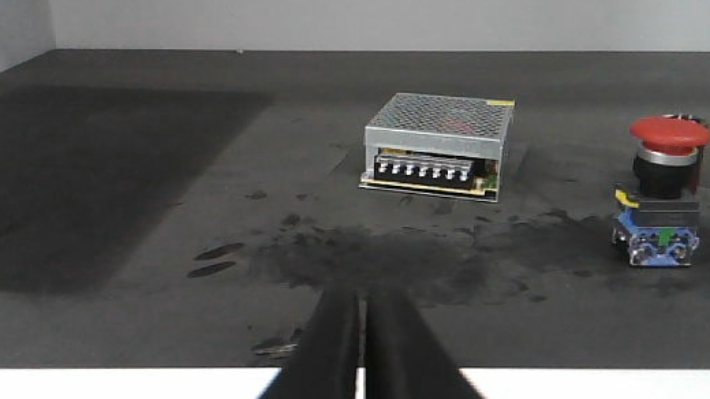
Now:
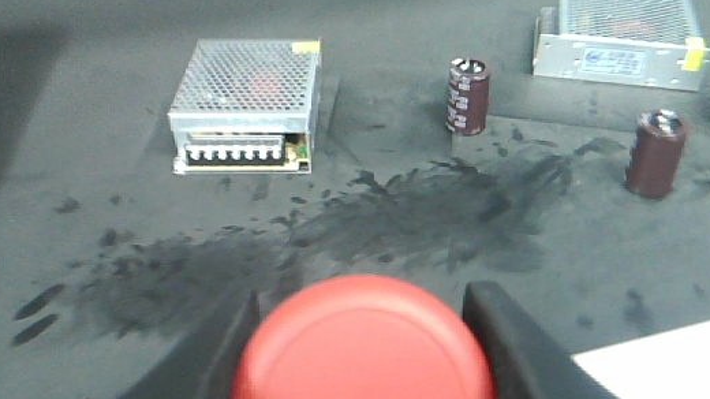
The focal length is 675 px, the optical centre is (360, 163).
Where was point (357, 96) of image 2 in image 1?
[547, 159]
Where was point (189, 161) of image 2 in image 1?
[375, 176]
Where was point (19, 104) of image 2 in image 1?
[226, 131]
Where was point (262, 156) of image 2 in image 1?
[449, 176]
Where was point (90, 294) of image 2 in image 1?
[268, 253]
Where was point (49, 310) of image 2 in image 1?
[227, 259]
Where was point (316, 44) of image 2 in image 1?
[511, 102]
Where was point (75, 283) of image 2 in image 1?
[254, 244]
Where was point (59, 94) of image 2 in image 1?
[260, 129]
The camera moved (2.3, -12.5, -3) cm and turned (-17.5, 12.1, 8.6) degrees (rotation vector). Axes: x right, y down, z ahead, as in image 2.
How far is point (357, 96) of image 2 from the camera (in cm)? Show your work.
Same point in image 1: (547, 159)
Lens distortion: small
Corrected for the turn = (547, 159) rotated by (17.5, -12.1, -8.6) degrees = (387, -69)
Parallax in y = -69 - 96 = -165 px
Pixels from centre = -69 - 163 = -232 px
Depth = (focal length * move down - pixels from centre * move ahead) / parallax = (675 * (-12.5) - (-232) * (-3)) / (-165) = (-8437.5 - 696) / (-165) = -9133.5 / (-165) = 55.4 cm
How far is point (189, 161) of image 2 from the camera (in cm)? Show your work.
Same point in image 1: (375, 176)
Lens distortion: small
Corrected for the turn = (375, 176) rotated by (17.5, -12.1, -8.6) degrees = (213, -29)
Parallax in y = -29 - 161 = -190 px
Pixels from centre = -29 - 163 = -192 px
Depth = (focal length * move down - pixels from centre * move ahead) / parallax = (675 * (-12.5) - (-192) * (-3)) / (-190) = (-8437.5 - 576) / (-190) = -9013.5 / (-190) = 47.4 cm
